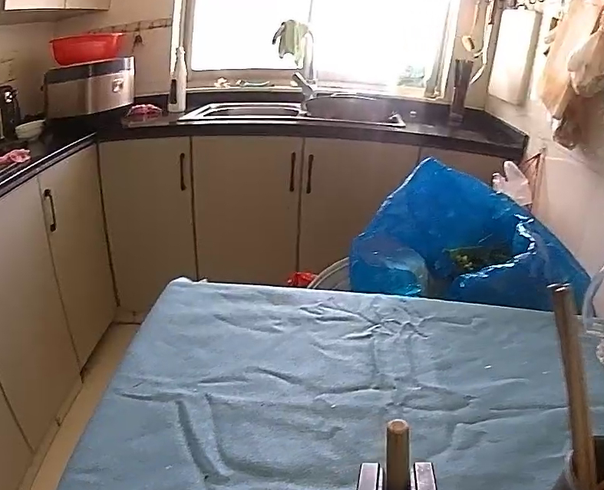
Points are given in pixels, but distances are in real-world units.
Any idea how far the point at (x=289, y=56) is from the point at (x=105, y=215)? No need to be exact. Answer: About 882mm.
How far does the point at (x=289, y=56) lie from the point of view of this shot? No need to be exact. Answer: About 1720mm.
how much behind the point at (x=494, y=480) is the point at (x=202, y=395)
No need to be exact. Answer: About 99mm.
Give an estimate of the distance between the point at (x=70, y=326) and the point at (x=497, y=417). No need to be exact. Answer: About 1404mm.
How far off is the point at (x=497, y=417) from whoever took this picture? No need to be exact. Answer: About 424mm.
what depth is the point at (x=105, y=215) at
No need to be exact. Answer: About 1638mm.
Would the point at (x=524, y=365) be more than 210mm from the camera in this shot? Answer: Yes.
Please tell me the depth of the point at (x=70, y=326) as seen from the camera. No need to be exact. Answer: About 1429mm.
